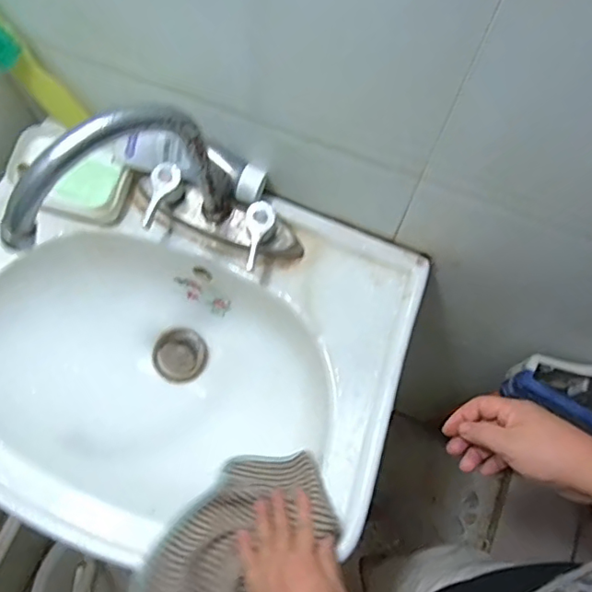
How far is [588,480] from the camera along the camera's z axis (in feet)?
1.346

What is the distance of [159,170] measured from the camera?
519 mm

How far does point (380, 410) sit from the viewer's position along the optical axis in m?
0.520

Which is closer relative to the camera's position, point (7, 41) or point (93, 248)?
point (7, 41)

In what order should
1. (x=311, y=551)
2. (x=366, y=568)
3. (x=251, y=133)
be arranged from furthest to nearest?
(x=366, y=568) → (x=251, y=133) → (x=311, y=551)

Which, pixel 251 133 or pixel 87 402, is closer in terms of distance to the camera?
pixel 251 133

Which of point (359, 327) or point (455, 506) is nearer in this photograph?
point (359, 327)

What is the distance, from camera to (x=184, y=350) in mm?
632

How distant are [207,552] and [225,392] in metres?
0.202

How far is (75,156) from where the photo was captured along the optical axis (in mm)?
346

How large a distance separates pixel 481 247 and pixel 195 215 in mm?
276

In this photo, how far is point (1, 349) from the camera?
55.2 centimetres

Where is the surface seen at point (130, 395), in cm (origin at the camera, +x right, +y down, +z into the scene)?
(-19.2, 11.5, 61.2)

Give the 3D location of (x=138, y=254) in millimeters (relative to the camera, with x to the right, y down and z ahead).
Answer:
(-188, -49, 640)

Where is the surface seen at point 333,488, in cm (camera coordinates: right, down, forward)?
(3.6, 18.5, 51.3)

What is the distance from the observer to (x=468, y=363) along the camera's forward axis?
75.8 cm

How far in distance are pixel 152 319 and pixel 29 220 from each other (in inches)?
11.62

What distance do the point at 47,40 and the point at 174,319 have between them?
31.7 centimetres

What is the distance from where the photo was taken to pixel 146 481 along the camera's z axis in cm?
56.8

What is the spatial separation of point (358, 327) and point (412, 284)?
0.068m

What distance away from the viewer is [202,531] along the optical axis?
0.486 m

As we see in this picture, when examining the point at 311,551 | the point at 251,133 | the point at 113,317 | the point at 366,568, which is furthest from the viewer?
the point at 366,568

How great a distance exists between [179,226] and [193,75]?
5.93 inches
